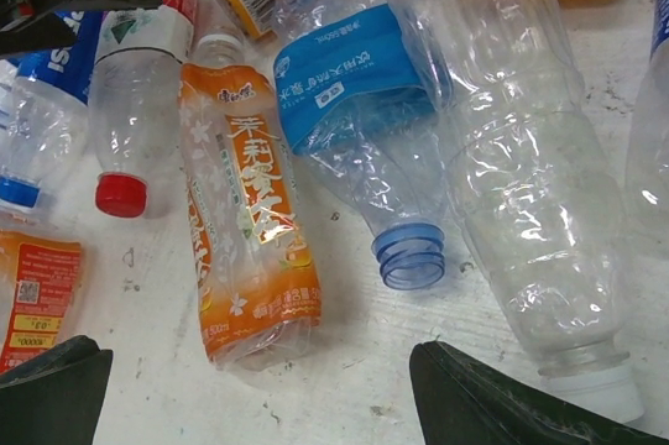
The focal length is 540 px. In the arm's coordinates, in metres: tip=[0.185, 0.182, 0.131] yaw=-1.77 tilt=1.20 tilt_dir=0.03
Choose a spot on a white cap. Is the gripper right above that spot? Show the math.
White cap: at (601, 391)
Going straight down, the gripper lands at: (400, 382)
Offset right in the image ~ 0.083 m
Offset up in the image ~ -0.009 m
Image right, in the arm's axes = (cos(yaw), sin(yaw)) = (cos(-1.77), sin(-1.77)) = (-0.198, -0.980)
Image up, in the arm's axes = (-sin(yaw), cos(yaw)) = (0.980, -0.198)
Move = offset right * image right + offset up * image up = 0.083 * (-0.198, -0.980) + (-0.009) * (0.980, -0.198) = (-0.025, -0.080) m
Goal = tip + move = (0.185, 0.182) + (-0.025, -0.080) = (0.160, 0.102) m
Distance to move = sqrt((-0.025)**2 + (-0.080)**2) = 0.084 m
Lined up (within 0.02 m)? 0.084 >= 0.02, so no
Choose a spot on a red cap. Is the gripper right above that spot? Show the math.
Red cap: at (120, 199)
Going straight down, the gripper lands at: (400, 382)
Offset right in the image ~ -0.161 m
Offset up in the image ~ 0.117 m
Image right, in the arm's axes = (cos(yaw), sin(yaw)) = (cos(-1.77), sin(-1.77)) = (-0.198, -0.980)
Image up, in the arm's axes = (-sin(yaw), cos(yaw)) = (0.980, -0.198)
Move = offset right * image right + offset up * image up = -0.161 * (-0.198, -0.980) + 0.117 * (0.980, -0.198) = (0.147, 0.135) m
Goal = tip + move = (0.185, 0.182) + (0.147, 0.135) = (0.332, 0.317) m
Distance to move = sqrt(0.147**2 + 0.135**2) = 0.200 m
Lined up (within 0.02 m)? 0.200 >= 0.02, so no
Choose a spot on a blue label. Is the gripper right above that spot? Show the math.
Blue label: at (343, 63)
Going straight down, the gripper lands at: (400, 382)
Offset right in the image ~ -0.012 m
Offset up in the image ~ 0.168 m
Image right, in the arm's axes = (cos(yaw), sin(yaw)) = (cos(-1.77), sin(-1.77)) = (-0.198, -0.980)
Image up, in the arm's axes = (-sin(yaw), cos(yaw)) = (0.980, -0.198)
Move = offset right * image right + offset up * image up = -0.012 * (-0.198, -0.980) + 0.168 * (0.980, -0.198) = (0.167, -0.022) m
Goal = tip + move = (0.185, 0.182) + (0.167, -0.022) = (0.352, 0.160) m
Distance to move = sqrt(0.167**2 + (-0.022)**2) = 0.168 m
Lined up (within 0.02 m)? 0.168 >= 0.02, so no
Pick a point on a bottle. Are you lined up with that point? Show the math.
Bottle: at (146, 36)
Going straight down, the gripper lands at: (400, 382)
Offset right in the image ~ -0.139 m
Offset up in the image ~ 0.223 m
Image right, in the arm's axes = (cos(yaw), sin(yaw)) = (cos(-1.77), sin(-1.77)) = (-0.198, -0.980)
Image up, in the arm's axes = (-sin(yaw), cos(yaw)) = (0.980, -0.198)
Move = offset right * image right + offset up * image up = -0.139 * (-0.198, -0.980) + 0.223 * (0.980, -0.198) = (0.246, 0.092) m
Goal = tip + move = (0.185, 0.182) + (0.246, 0.092) = (0.431, 0.274) m
Distance to move = sqrt(0.246**2 + 0.092**2) = 0.263 m
Lined up (within 0.02 m)? 0.263 >= 0.02, so no
